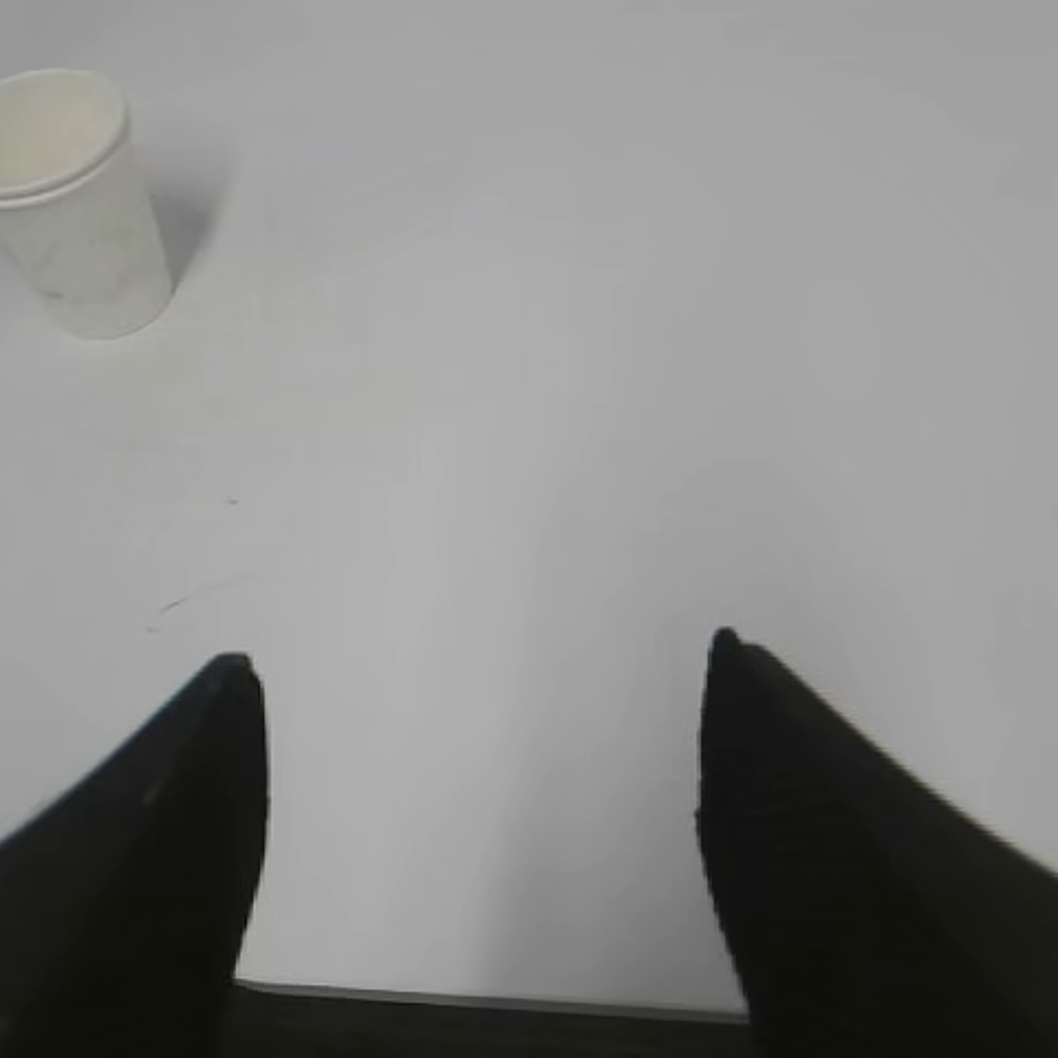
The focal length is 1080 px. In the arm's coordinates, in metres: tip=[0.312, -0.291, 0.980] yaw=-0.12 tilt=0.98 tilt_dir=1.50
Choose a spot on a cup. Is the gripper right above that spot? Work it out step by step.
Cup: pixel (58, 199)
Spot straight below the gripper: (523, 987)
Offset right in the image ≈ -0.160 m
Offset up in the image ≈ 0.260 m
Image right, in the arm's axes = (cos(yaw), sin(yaw)) = (cos(-0.12), sin(-0.12)) = (0.993, -0.120)
Image up, in the arm's axes = (-sin(yaw), cos(yaw)) = (0.120, 0.993)
Move = offset right * image right + offset up * image up = -0.160 * (0.993, -0.120) + 0.260 * (0.120, 0.993) = (-0.128, 0.277) m
Goal = tip + move = (0.312, -0.291) + (-0.128, 0.277) = (0.184, -0.014) m
Length of the move = sqrt((-0.128)^2 + 0.277^2) = 0.305 m
Lined up (within 0.02 m)? 0.305 >= 0.02, so no
